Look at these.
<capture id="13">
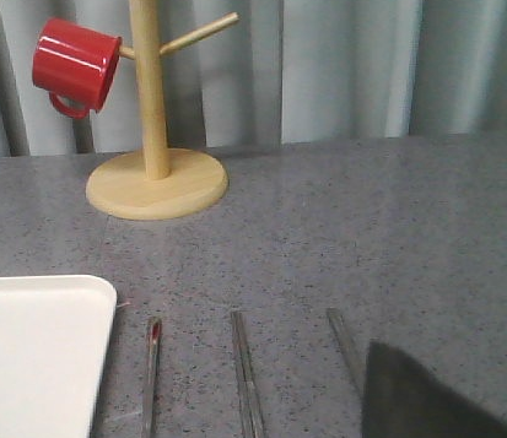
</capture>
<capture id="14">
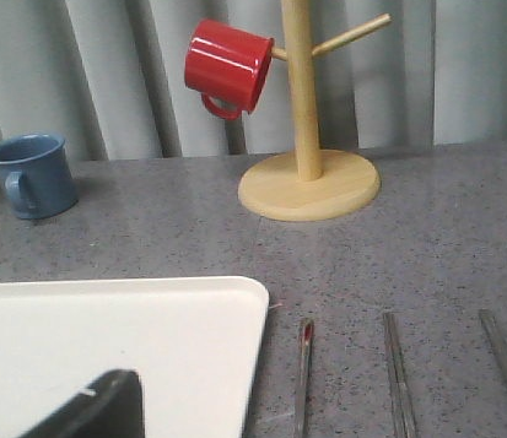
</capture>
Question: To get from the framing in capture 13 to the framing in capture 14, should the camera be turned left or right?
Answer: left

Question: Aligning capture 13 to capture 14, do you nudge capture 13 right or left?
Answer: right

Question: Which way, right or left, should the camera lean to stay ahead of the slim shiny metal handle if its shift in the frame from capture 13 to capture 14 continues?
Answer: right

